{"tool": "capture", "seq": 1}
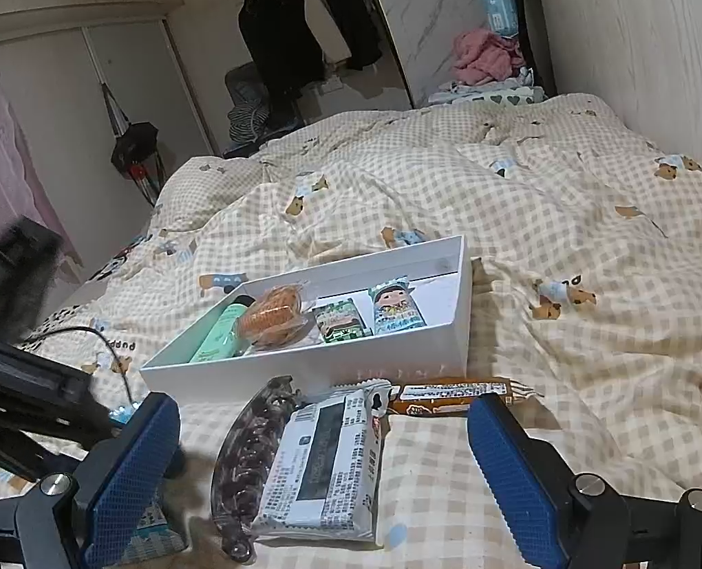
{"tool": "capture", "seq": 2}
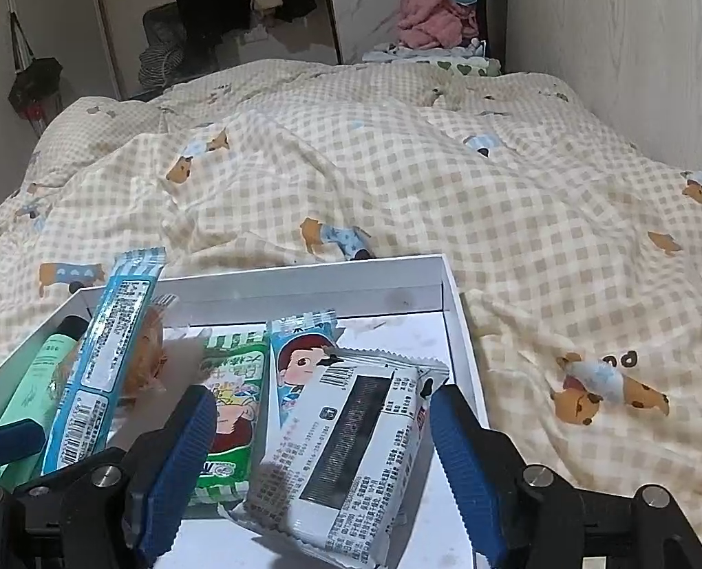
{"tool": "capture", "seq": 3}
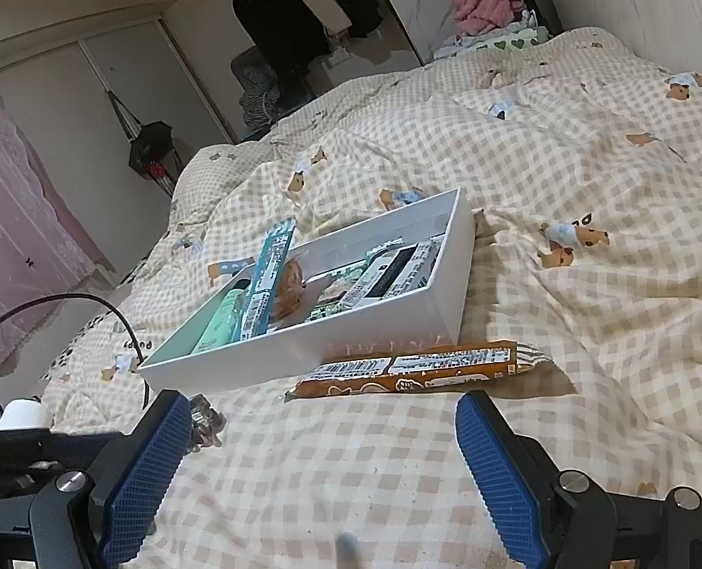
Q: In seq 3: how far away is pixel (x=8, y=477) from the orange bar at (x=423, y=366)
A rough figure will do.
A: 211 mm
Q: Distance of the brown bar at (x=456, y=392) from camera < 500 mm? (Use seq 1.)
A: yes
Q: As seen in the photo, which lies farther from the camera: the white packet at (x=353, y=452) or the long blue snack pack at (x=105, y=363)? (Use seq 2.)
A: the long blue snack pack
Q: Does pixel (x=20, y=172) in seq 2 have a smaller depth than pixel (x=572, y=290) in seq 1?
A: no
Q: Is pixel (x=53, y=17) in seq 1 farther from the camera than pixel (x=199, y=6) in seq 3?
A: no
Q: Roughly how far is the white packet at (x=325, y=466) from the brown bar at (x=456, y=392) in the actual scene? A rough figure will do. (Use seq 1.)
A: 82 mm
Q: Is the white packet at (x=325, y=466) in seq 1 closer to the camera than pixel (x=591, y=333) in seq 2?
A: yes
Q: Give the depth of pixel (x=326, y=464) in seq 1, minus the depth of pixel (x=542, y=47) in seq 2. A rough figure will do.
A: -828 mm
